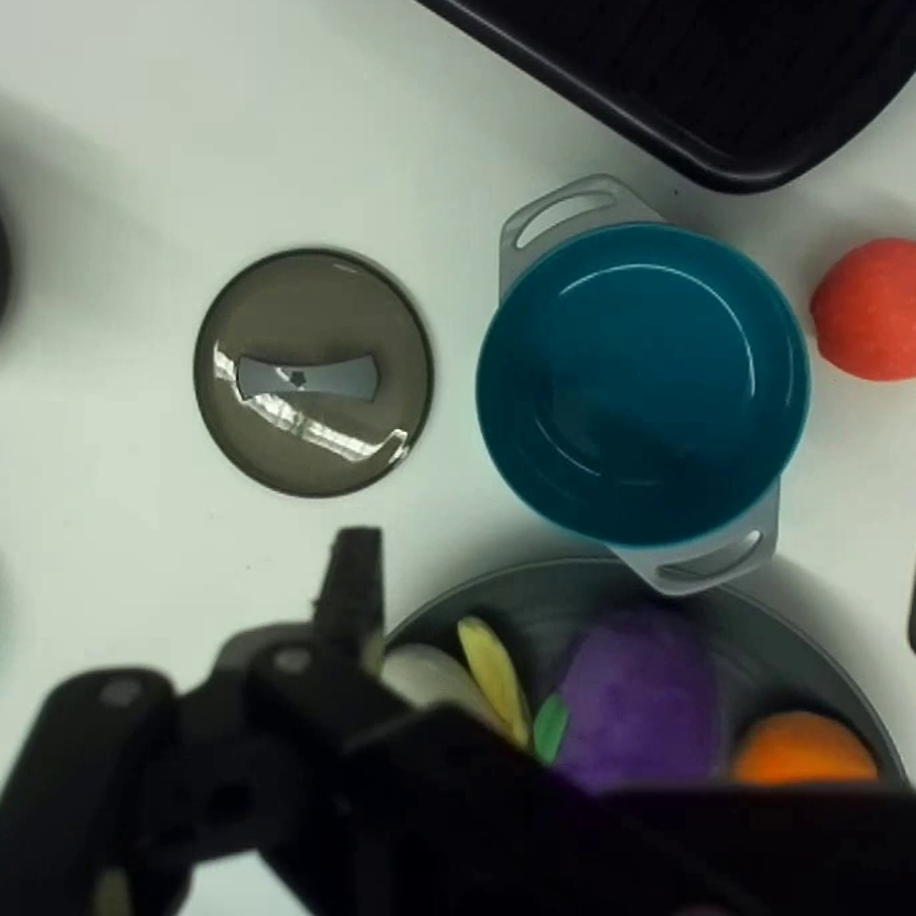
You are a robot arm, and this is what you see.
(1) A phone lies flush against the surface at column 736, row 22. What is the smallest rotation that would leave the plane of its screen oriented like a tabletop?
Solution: 1°.
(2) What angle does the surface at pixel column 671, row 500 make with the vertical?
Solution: 3°.
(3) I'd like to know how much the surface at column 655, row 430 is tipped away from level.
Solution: 14°.
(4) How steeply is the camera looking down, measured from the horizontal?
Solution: 75°.
